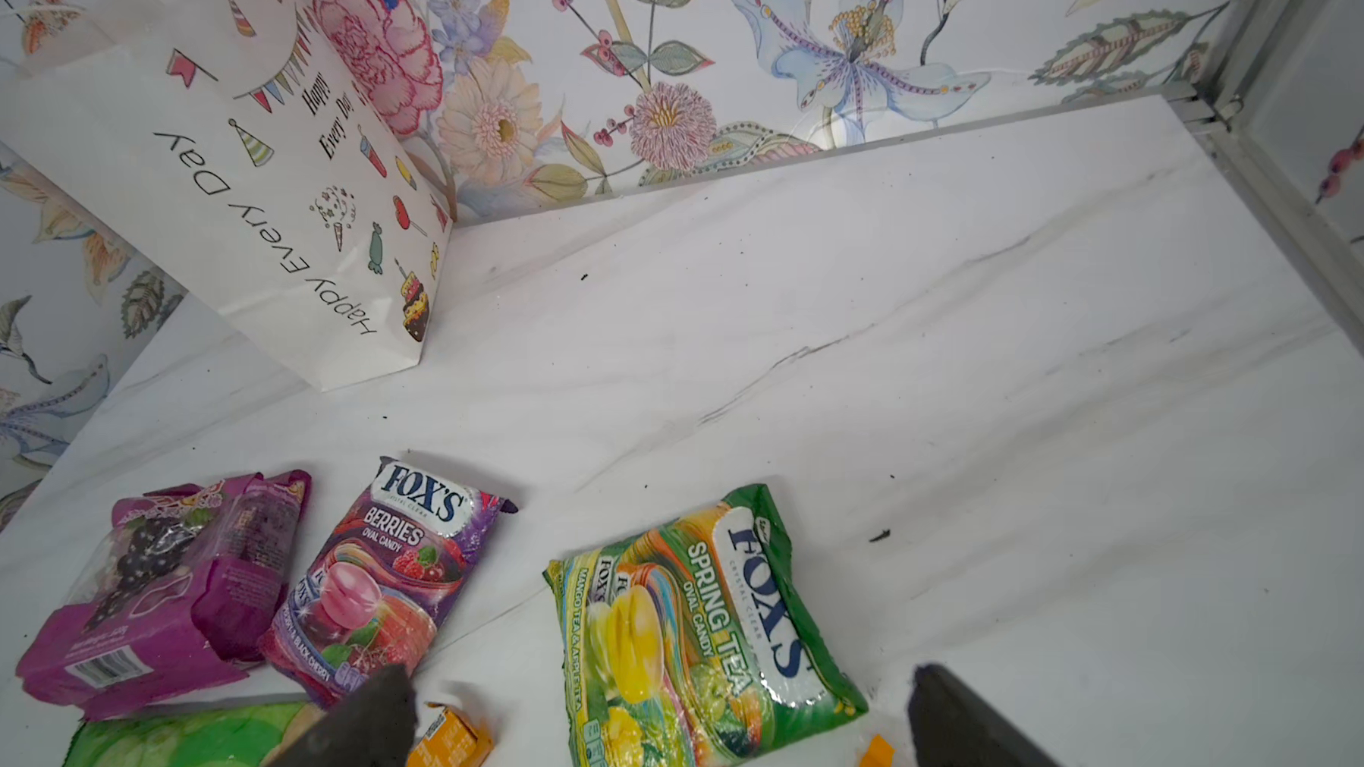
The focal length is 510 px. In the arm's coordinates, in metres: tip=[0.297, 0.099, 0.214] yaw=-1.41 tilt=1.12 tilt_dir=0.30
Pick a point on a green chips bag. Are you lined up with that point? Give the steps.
Green chips bag: pixel (702, 677)
Where the gripper would land if lowered straight down: (758, 756)
Offset right in the image ≈ -0.022 m
Offset up in the image ≈ 0.030 m
Image right, in the arm's axes = (cos(yaw), sin(yaw)) = (cos(-1.41), sin(-1.41)) = (0.160, -0.987)
Image up, in the arm's axes = (-sin(yaw), cos(yaw)) = (0.987, 0.160)
Move = offset right * image right + offset up * image up = -0.022 * (0.160, -0.987) + 0.030 * (0.987, 0.160) = (0.026, 0.027) m
Goal = tip + move = (0.297, 0.099) + (0.026, 0.027) = (0.323, 0.126) m
Length of the move = sqrt(0.026^2 + 0.027^2) = 0.037 m
Lined up (within 0.02 m)? 0.037 >= 0.02, so no
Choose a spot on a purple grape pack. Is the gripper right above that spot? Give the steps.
Purple grape pack: pixel (161, 620)
Where the gripper would land if lowered straight down: (758, 756)
Offset right in the image ≈ -0.358 m
Offset up in the image ≈ 0.073 m
Image right, in the arm's axes = (cos(yaw), sin(yaw)) = (cos(-1.41), sin(-1.41)) = (0.160, -0.987)
Image up, in the arm's axes = (-sin(yaw), cos(yaw)) = (0.987, 0.160)
Move = offset right * image right + offset up * image up = -0.358 * (0.160, -0.987) + 0.073 * (0.987, 0.160) = (0.015, 0.365) m
Goal = tip + move = (0.297, 0.099) + (0.015, 0.365) = (0.312, 0.464) m
Length of the move = sqrt(0.015^2 + 0.365^2) = 0.365 m
Lined up (within 0.02 m)? 0.365 >= 0.02, so no
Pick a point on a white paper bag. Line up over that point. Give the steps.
White paper bag: pixel (192, 111)
Where the gripper would land if lowered straight down: (758, 756)
Offset right in the image ≈ -0.290 m
Offset up in the image ≈ 0.316 m
Image right, in the arm's axes = (cos(yaw), sin(yaw)) = (cos(-1.41), sin(-1.41)) = (0.160, -0.987)
Image up, in the arm's axes = (-sin(yaw), cos(yaw)) = (0.987, 0.160)
Move = offset right * image right + offset up * image up = -0.290 * (0.160, -0.987) + 0.316 * (0.987, 0.160) = (0.265, 0.337) m
Goal = tip + move = (0.297, 0.099) + (0.265, 0.337) = (0.562, 0.436) m
Length of the move = sqrt(0.265^2 + 0.337^2) = 0.429 m
Lined up before the move (within 0.02 m)? 0.429 >= 0.02, so no
